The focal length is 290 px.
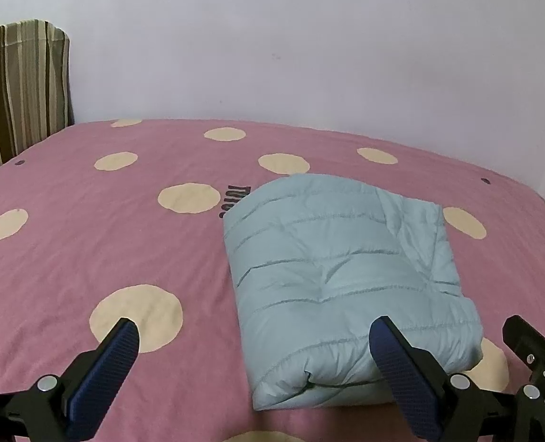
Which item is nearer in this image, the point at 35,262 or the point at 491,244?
the point at 35,262

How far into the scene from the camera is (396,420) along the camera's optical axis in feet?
0.643

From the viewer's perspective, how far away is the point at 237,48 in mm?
727

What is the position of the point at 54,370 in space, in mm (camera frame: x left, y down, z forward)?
(202, 136, 189)

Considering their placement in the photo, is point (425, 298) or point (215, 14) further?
point (215, 14)

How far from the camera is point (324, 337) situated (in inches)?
7.17

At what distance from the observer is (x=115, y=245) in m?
0.357

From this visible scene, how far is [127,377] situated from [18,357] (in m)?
0.128

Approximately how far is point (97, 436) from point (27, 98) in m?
0.996

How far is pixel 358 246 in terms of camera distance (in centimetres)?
27.2

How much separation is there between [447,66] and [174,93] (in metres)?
0.825

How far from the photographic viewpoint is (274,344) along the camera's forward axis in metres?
0.188

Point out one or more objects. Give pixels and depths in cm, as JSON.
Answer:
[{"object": "plain wall", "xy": [303, 29], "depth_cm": 67.5}, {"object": "light blue quilted puffer jacket", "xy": [344, 285], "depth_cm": 23.9}]

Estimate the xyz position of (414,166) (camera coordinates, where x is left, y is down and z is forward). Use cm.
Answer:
(-35.9, -14.1, 67.0)

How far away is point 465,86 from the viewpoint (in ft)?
2.173

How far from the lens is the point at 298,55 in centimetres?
71.9

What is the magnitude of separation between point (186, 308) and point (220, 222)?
161 millimetres

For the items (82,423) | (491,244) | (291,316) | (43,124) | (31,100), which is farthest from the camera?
(43,124)
